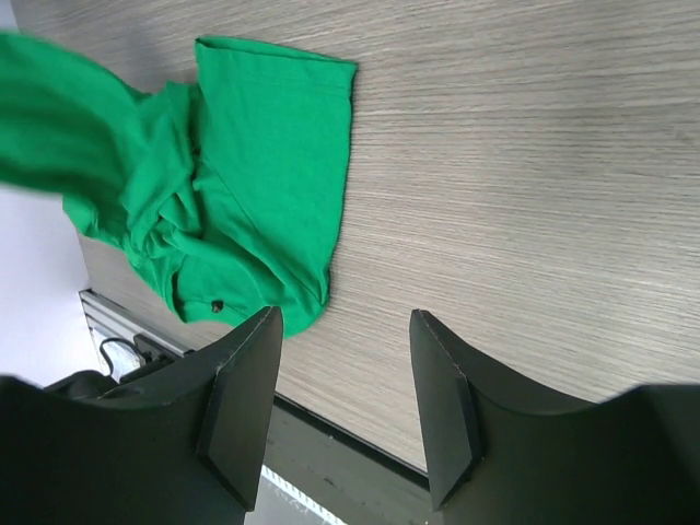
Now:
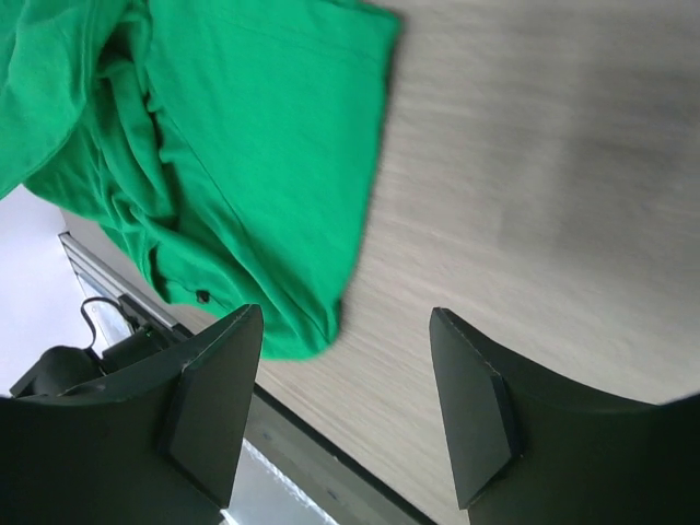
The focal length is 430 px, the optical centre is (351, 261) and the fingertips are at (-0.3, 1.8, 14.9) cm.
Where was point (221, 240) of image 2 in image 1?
[238, 242]
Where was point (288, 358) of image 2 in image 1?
[291, 334]
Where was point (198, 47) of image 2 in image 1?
[229, 101]
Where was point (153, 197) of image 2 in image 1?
[185, 217]
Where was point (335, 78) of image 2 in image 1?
[320, 104]
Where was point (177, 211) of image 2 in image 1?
[203, 227]
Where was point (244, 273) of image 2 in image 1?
[258, 262]
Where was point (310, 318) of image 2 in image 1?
[307, 288]
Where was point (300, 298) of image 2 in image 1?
[299, 273]
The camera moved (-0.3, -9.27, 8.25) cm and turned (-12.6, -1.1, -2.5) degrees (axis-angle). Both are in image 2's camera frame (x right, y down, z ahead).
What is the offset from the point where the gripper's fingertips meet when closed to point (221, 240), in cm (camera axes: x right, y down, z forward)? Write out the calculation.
Same point in image 1: (238, 242)
Lens distortion: small
With the camera's turn undone = (238, 242) rotated by (12.6, 1.1, 2.5) degrees = (246, 140)
Disparity in y = 140 − 240 = -100 px
Pixels from centre = 140 − 261 = -121 px
Depth = (focal length × move down − pixels from centre × move ahead) / disparity = (430 × (-9.27) − (-121) × 8.25) / (-100) = (-3986.1 − (-998.25)) / (-100) = -2987.85 / (-100) = 29.9 cm
Right of the camera = (x − centre x) × depth / focal length = (221 − 351) × 29.9 / 430 = -9.0 cm
Down from the camera = (y − centre y) × depth / focal length = (240 − 261) × 29.9 / 430 = -1.5 cm
Offset = (right, down, depth) − fingertips = (-9.0, -1.5, 29.9) − (-0.3, 1.8, 14.9) = (-8.7, -3.3, 15.0) cm
Between the fingers? no
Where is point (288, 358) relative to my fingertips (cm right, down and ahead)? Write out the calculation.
Same point in image 1: (291, 334)
Lens distortion: small
With the camera's turn undone = (291, 334) rotated by (12.6, 1.1, 2.5) degrees = (299, 236)
Disparity in y = 236 − 358 = -122 px
Pixels from centre = 236 − 261 = -25 px
Depth = (focal length × move down − pixels from centre × move ahead) / disparity = (430 × (-9.27) − (-25) × 8.25) / (-122) = (-3986.1 − (-206.25)) / (-122) = -3779.85 / (-122) = 31.0 cm
Right of the camera = (x − centre x) × depth / focal length = (288 − 351) × 31.0 / 430 = -4.5 cm
Down from the camera = (y − centre y) × depth / focal length = (358 − 261) × 31.0 / 430 = 7.0 cm
Offset = (right, down, depth) − fingertips = (-4.5, 7.0, 31.0) − (-0.3, 1.8, 14.9) = (-4.2, 5.2, 16.1) cm
Between the fingers? no
